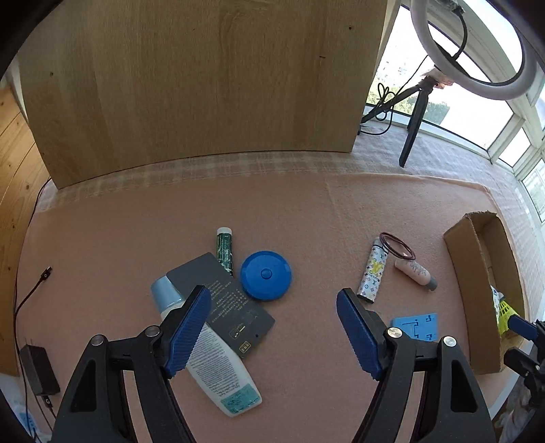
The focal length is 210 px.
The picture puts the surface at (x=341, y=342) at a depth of 185 mm.
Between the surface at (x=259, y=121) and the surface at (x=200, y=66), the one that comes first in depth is the surface at (x=200, y=66).
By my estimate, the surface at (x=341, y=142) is 306 mm from the camera.
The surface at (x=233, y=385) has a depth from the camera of 138 mm.
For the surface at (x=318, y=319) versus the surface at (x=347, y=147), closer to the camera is the surface at (x=318, y=319).
